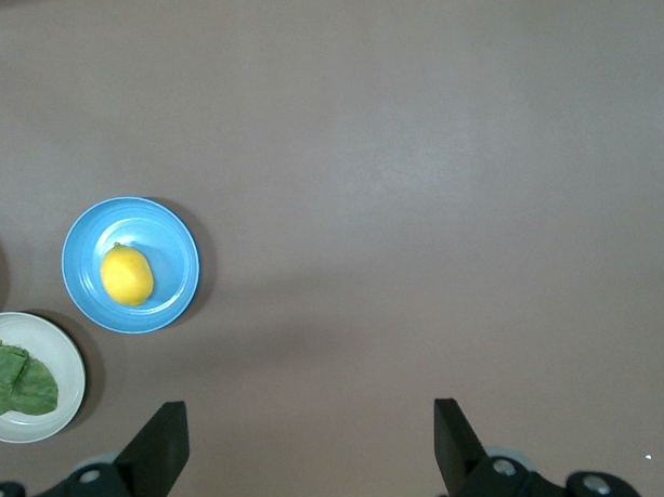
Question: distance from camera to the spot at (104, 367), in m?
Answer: I'd estimate 0.641m.

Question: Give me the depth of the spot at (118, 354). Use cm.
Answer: About 63.9cm.

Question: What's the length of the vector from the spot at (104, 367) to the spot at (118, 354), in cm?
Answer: 3.1cm or so.

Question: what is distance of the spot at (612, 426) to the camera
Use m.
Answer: The spot at (612, 426) sits about 0.632m away.

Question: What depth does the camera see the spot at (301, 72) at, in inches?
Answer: The depth is 23.7in.

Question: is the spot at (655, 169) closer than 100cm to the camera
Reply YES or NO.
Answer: YES.

